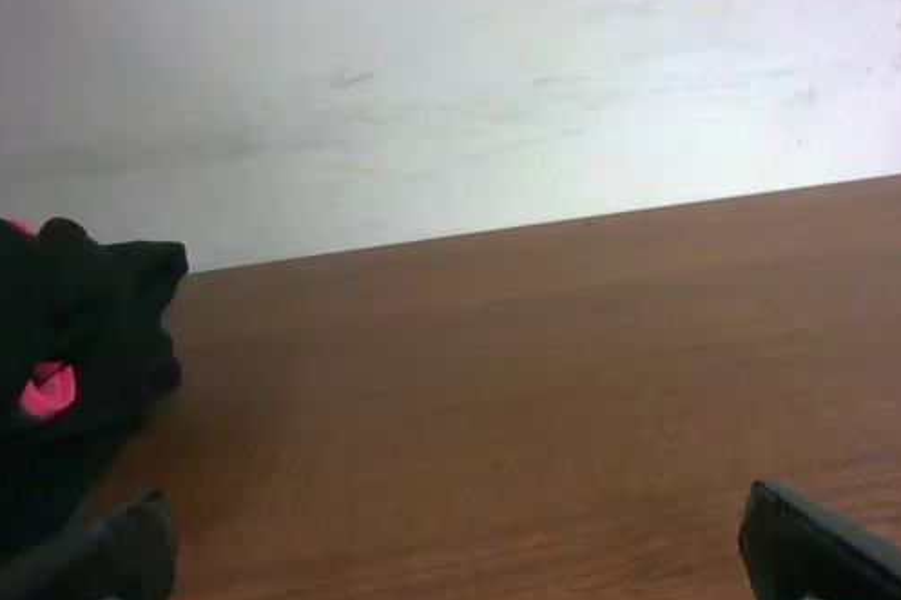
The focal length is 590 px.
Question: how far ahead along the gripper direction is the black fabric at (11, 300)
Tell me briefly.
Answer: 0.176 meters along the approach axis.

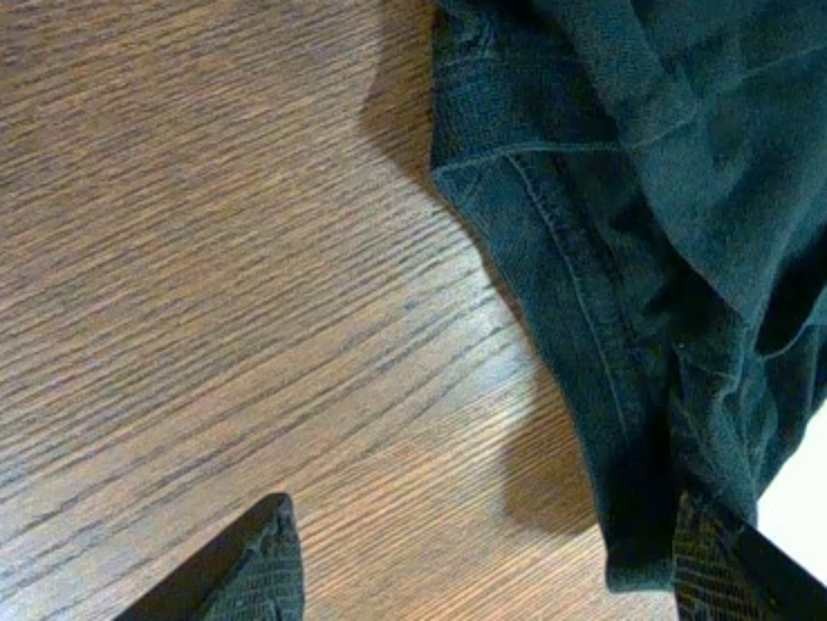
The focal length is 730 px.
Question: how far ahead along the gripper direction is the cloth at (821, 81)
Tell me briefly.
Answer: 0.093 meters along the approach axis.

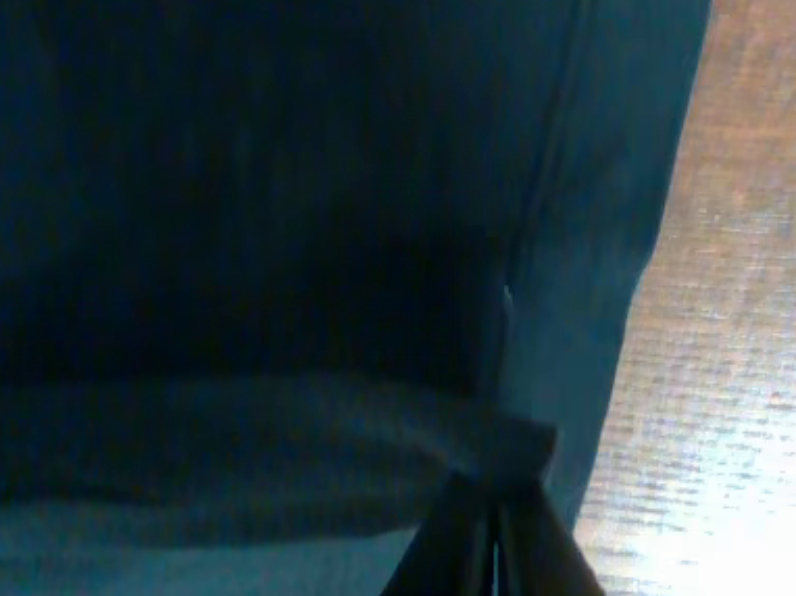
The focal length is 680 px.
Question: how far ahead along the gripper direction is the black fabric at (255, 126)
Tell me briefly.
Answer: 0.052 meters along the approach axis.

